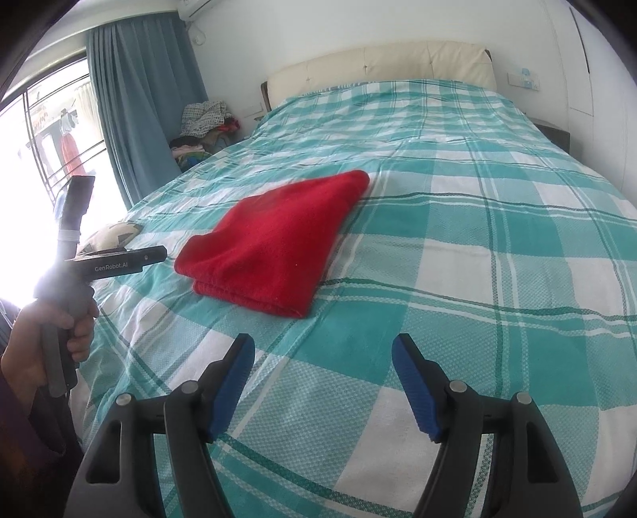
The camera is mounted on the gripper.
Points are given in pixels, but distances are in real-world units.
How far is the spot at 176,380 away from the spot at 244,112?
approximately 238.6 centimeters
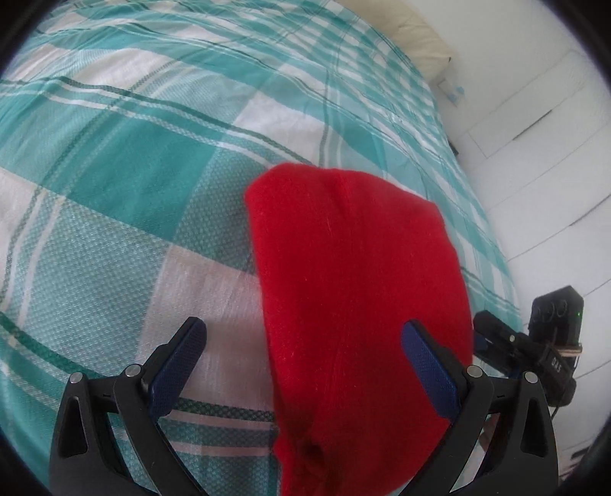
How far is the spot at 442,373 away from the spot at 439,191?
approximately 37.2 centimeters
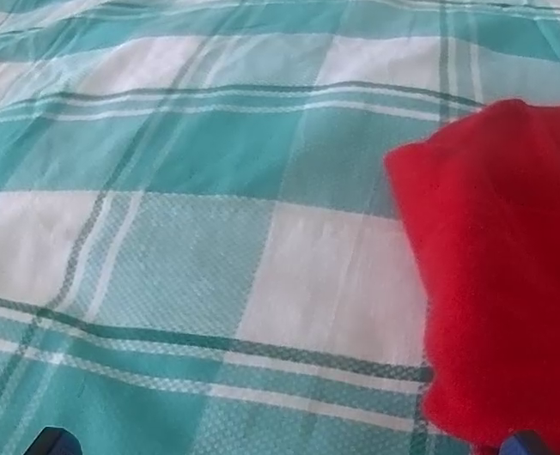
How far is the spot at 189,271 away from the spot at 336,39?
approximately 21.1 centimeters
